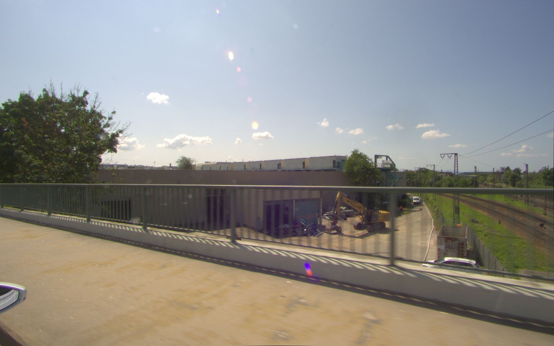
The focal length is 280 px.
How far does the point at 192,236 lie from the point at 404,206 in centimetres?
5686

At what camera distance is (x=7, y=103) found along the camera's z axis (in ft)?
69.4

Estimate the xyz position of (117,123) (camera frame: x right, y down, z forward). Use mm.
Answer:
(-10499, -3473, 18545)

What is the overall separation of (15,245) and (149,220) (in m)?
2.69

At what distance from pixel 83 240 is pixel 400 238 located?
40617 millimetres

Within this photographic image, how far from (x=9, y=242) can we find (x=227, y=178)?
46430 mm

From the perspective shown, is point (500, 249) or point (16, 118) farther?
point (500, 249)

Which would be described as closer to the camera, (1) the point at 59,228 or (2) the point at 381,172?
(1) the point at 59,228

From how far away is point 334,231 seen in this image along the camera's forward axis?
4455 centimetres

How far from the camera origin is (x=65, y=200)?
8.05 metres

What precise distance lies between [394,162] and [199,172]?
54.4 metres

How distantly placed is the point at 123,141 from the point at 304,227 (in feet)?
92.8

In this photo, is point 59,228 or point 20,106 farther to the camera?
point 20,106

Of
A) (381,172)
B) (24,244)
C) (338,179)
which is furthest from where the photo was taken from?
(381,172)

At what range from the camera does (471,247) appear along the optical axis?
33.4m

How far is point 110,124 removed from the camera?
18.9 meters

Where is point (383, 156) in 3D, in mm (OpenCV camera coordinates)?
(28492, -5671, 75948)

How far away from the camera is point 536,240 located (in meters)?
41.0

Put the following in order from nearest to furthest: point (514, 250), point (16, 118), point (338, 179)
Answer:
point (16, 118) < point (514, 250) < point (338, 179)

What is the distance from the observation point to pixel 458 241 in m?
28.0

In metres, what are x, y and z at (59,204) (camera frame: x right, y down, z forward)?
(-6.42, 0.75, 8.35)

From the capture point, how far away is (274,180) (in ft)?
191

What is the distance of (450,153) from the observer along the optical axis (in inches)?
1922
